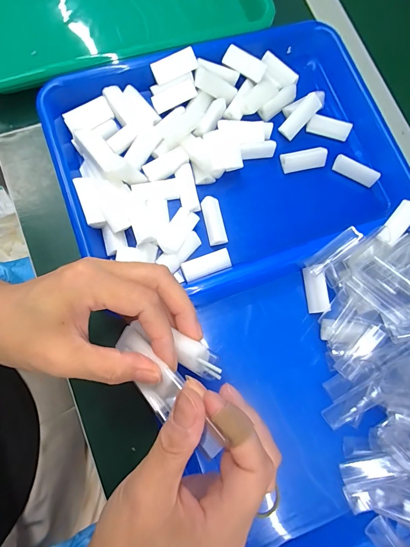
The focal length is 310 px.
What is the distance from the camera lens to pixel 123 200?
0.302 m

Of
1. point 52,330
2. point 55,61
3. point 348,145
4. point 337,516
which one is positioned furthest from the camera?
point 348,145

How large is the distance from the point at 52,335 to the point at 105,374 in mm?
38

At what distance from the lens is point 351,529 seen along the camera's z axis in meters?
0.261

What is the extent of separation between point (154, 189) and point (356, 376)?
0.831ft

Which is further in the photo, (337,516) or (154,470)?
(337,516)

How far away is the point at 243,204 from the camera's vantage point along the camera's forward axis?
32.7 cm

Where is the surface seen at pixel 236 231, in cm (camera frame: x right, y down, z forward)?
(3.2, -4.2, 31.8)

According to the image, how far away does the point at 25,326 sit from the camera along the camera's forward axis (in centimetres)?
18.0

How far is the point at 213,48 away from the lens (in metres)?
0.333

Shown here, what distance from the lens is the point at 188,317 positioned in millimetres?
212

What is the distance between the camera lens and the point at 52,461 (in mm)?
313

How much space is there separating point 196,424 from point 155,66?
0.334 m

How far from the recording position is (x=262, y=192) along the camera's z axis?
33.2 centimetres

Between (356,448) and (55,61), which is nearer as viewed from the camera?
(356,448)

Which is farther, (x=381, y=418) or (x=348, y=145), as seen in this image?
(x=348, y=145)

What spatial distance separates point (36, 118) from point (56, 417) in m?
0.314

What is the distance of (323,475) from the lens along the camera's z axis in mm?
277

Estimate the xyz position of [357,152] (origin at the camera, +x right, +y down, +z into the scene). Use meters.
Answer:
(0.168, -0.133, 0.346)

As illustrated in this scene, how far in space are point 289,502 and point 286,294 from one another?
183 millimetres

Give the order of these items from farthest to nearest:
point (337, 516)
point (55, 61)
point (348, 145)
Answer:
point (348, 145)
point (55, 61)
point (337, 516)

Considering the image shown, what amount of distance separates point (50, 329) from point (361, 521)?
0.280 metres

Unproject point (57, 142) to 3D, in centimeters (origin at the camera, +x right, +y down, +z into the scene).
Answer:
(-14.9, -13.2, 31.6)
